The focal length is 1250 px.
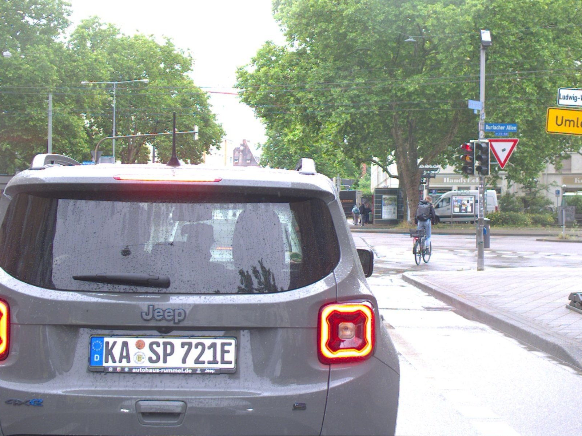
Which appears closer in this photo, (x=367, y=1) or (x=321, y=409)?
(x=321, y=409)

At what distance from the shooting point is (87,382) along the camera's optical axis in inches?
168

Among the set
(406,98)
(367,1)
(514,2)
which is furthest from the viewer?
(406,98)

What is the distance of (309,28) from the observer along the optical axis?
2836 inches

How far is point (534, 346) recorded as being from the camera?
14.5m

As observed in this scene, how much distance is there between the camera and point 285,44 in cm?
7763

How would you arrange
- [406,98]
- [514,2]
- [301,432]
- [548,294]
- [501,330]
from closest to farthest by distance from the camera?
[301,432]
[501,330]
[548,294]
[514,2]
[406,98]

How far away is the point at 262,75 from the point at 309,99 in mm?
4945

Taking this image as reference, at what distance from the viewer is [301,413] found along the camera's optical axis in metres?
4.35

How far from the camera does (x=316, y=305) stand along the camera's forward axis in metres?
4.47

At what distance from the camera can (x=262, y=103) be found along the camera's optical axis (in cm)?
7692

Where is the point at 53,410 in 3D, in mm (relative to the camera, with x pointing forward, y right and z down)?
(4358, -828, 669)

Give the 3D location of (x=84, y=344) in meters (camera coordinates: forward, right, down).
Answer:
(4.44, -0.73, 0.45)

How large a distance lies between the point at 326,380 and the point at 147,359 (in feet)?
2.13

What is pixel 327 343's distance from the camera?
14.6ft

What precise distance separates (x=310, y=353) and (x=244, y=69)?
72936 millimetres

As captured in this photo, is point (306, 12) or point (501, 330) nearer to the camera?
point (501, 330)

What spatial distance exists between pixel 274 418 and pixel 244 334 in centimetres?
31

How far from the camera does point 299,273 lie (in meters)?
4.50

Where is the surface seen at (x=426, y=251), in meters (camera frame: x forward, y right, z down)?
(33.11, 3.59, 0.90)

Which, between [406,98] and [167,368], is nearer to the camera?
[167,368]

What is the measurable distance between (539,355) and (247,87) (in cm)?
6468

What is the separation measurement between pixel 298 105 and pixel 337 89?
324 cm
